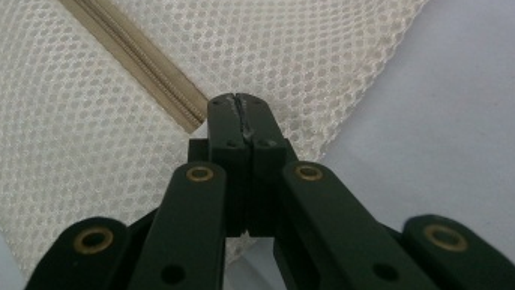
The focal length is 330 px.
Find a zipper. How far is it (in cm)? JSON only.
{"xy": [108, 29], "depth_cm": 12.1}
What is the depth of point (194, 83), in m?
0.105
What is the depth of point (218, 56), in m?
0.108
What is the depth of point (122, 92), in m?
0.104
